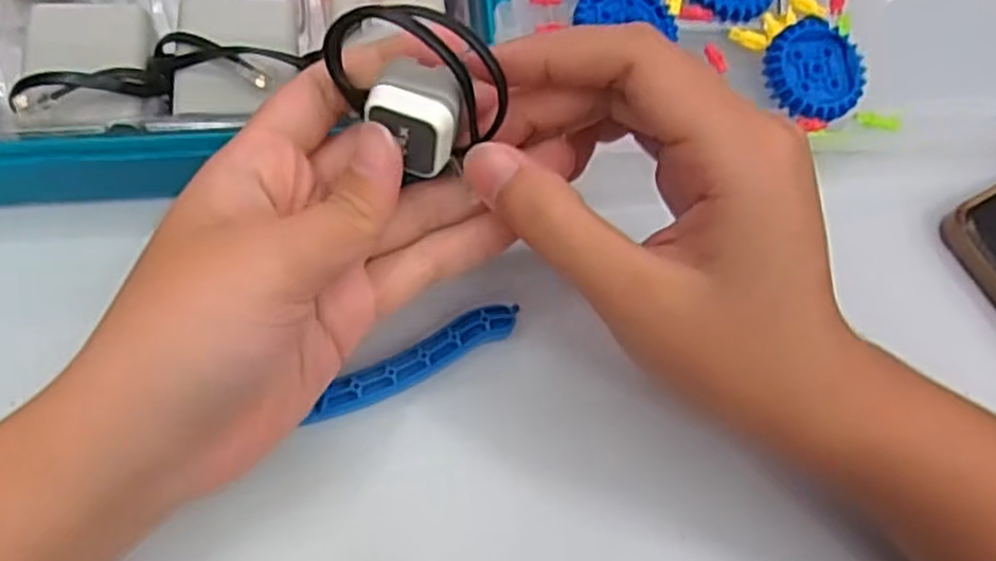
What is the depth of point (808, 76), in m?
0.297
